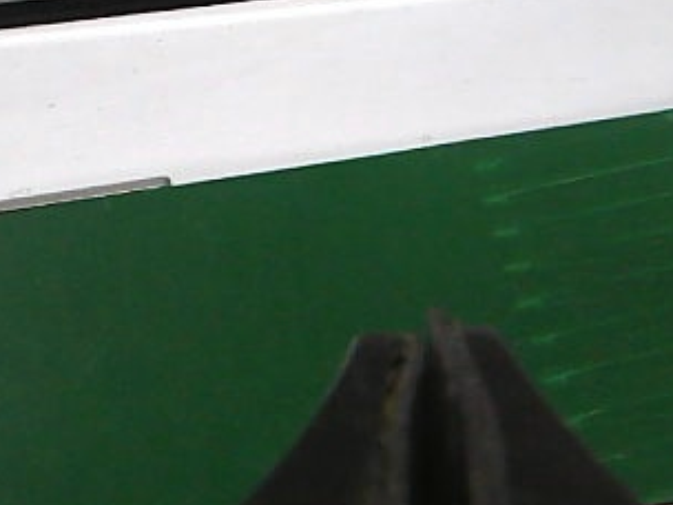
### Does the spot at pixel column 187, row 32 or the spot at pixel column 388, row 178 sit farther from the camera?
spot at pixel column 187, row 32

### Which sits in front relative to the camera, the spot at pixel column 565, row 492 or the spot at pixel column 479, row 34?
spot at pixel column 565, row 492

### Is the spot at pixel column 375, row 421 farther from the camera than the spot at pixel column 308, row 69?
no

